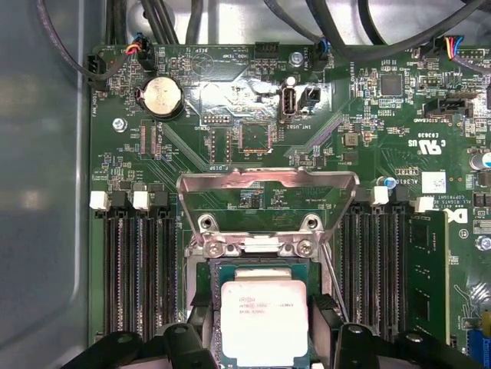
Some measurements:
The round battery seen at (163, 95) sits 15.9 cm from the camera.
The estimated width of the small white sticker seen at (433, 181) is 1.4 cm.
The picture puts the small white sticker seen at (433, 181) at a depth of 16.4 cm.
The Euclidean distance from the small white sticker seen at (433, 181) to the green motherboard seen at (253, 116) measures 10.4 cm.
As far as I can tell, the metal bracket seen at (267, 177) is 16.3 cm from the camera.
